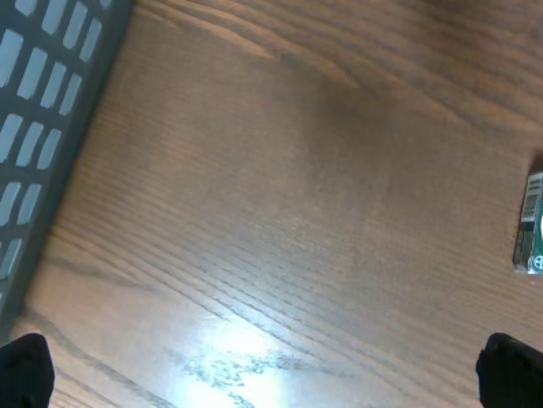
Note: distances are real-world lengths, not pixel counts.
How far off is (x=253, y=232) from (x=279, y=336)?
0.073 meters

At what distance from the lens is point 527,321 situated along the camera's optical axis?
11.26 inches

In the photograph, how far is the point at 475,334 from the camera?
0.289 meters

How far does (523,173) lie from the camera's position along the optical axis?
0.291 m

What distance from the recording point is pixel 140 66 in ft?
1.057

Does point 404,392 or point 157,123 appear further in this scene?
point 157,123

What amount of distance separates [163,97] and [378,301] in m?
0.207

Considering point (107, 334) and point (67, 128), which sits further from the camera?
point (107, 334)

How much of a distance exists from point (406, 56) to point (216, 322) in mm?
223

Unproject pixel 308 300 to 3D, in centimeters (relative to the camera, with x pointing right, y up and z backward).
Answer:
(2.5, -6.5, -30.1)

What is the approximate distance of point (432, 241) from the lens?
0.295m

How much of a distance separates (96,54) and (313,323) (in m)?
0.229

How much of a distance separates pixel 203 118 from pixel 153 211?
2.95 inches

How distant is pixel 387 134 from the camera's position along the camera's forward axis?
0.301 m

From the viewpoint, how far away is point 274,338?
302 millimetres

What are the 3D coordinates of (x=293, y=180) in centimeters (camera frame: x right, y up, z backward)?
(1.5, 1.6, -30.6)

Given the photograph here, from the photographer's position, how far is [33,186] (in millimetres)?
268

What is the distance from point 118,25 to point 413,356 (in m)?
0.301

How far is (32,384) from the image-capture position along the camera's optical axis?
0.086 meters

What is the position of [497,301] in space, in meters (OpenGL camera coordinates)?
(0.145, -0.063, -0.289)
